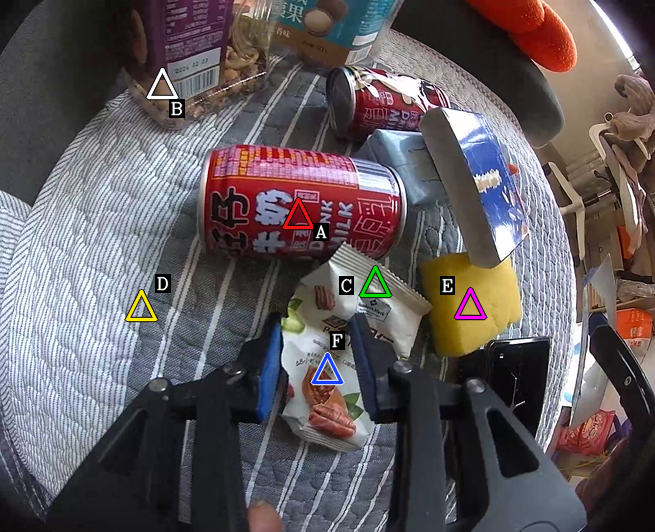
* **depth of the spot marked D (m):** 0.105
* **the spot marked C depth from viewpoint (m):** 0.110
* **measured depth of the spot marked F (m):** 0.105
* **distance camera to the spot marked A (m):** 0.092
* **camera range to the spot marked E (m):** 0.125
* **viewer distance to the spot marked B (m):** 0.092
